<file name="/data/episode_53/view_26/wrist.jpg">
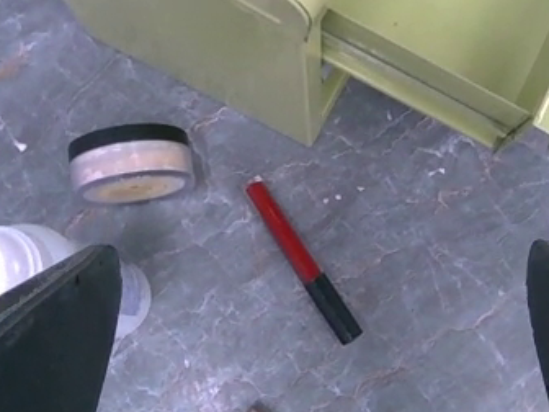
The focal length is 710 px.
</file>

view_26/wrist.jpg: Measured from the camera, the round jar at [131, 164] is 34.8 cm away.
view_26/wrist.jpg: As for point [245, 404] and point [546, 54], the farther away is point [245, 404].
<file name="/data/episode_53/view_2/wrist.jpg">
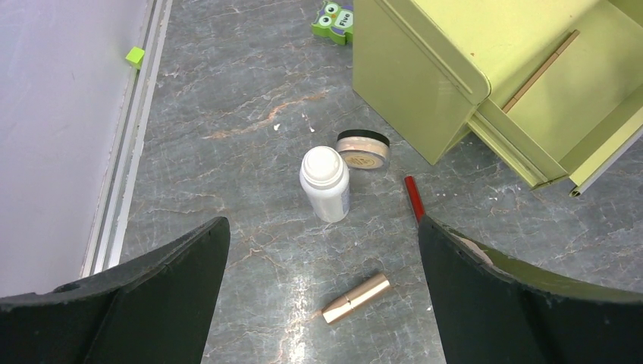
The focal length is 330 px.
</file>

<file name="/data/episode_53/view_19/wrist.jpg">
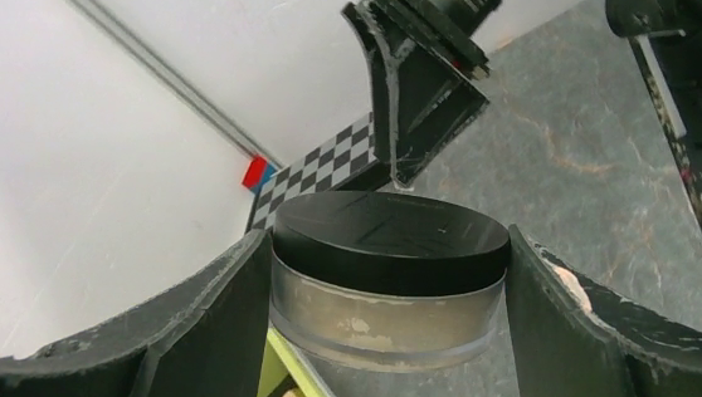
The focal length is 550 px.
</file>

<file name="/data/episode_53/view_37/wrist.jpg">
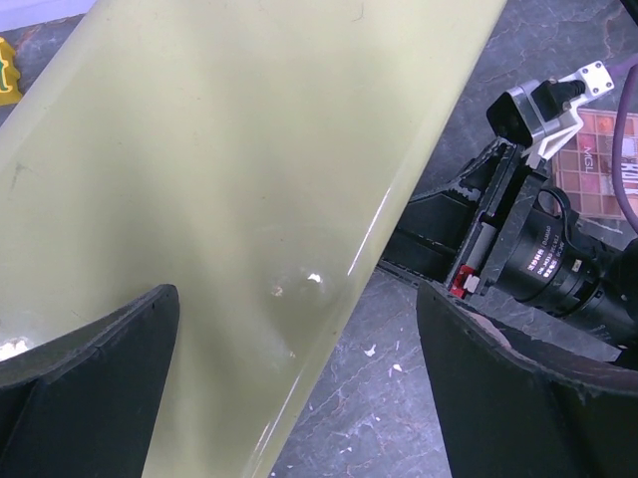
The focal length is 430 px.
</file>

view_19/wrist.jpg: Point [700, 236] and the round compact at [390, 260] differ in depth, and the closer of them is the round compact at [390, 260].
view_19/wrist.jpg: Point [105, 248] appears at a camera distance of 83.9 cm.
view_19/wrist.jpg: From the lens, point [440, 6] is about 33.8 cm away.
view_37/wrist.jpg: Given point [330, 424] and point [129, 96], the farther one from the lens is point [330, 424].
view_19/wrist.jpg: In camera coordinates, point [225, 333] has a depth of 9.9 cm.
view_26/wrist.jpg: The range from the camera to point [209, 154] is 40.8 cm.
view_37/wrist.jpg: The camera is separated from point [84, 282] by 14.1 cm.
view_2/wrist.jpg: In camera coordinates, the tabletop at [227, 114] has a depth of 44.7 cm.
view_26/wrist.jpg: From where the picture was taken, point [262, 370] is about 38.3 cm away.
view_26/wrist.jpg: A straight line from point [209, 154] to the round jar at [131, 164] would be 6.9 cm long.
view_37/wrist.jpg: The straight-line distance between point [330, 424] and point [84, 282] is 24.7 cm.
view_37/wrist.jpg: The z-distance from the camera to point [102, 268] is 14.3 cm.
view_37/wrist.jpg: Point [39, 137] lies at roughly 14.2 cm from the camera.
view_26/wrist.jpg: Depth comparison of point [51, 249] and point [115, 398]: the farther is point [115, 398].
